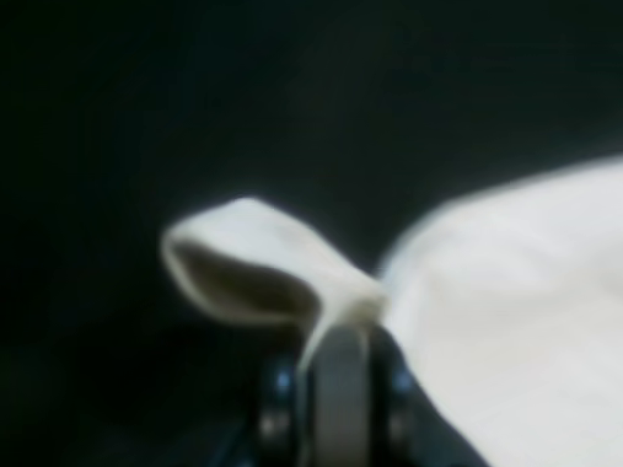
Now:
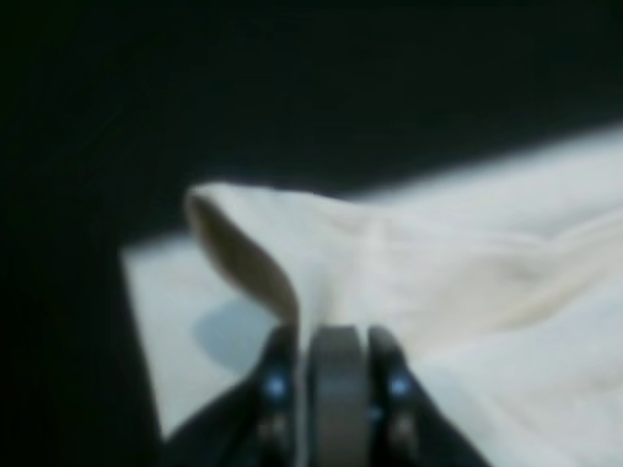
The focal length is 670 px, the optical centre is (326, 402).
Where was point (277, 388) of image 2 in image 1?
on the gripper
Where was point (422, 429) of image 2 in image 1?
on the gripper
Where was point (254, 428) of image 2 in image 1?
on the gripper
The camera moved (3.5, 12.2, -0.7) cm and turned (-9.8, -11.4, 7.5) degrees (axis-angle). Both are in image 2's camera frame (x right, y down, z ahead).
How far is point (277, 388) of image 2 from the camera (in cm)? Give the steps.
Match in image 1: it moves with the camera, so can't triangulate
Depth ≈ 9.8 cm
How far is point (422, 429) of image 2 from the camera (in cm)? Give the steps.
Match in image 1: it moves with the camera, so can't triangulate
Depth ≈ 9.2 cm
